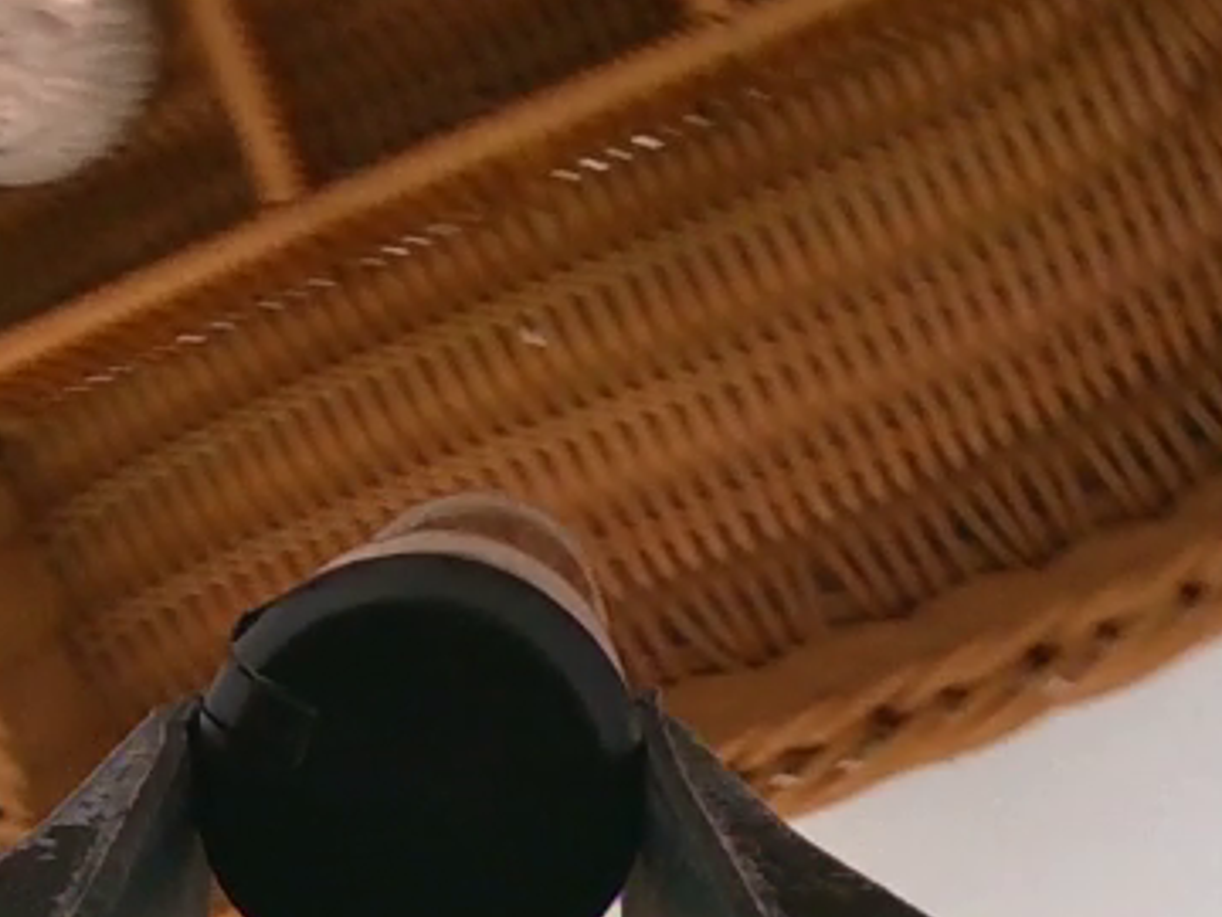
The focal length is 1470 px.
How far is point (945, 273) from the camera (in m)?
0.302
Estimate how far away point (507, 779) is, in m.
0.129
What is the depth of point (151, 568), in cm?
32.5
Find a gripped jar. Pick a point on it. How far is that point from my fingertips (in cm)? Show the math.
Where the fingertips would meet: at (420, 747), depth: about 14.9 cm
Gripped jar: at (422, 772), depth: about 12.9 cm
Forward = object depth - fingertip depth = 12.9 - 14.9 = -2.0 cm
Right of the fingertips: about 0.0 cm
Down from the fingertips: about 0.0 cm
Straight-line distance = sqrt(forward^2 + right^2 + down^2) = sqrt((-2.0)^2 + 0.0^2 + 0.0^2) = 2.0 cm
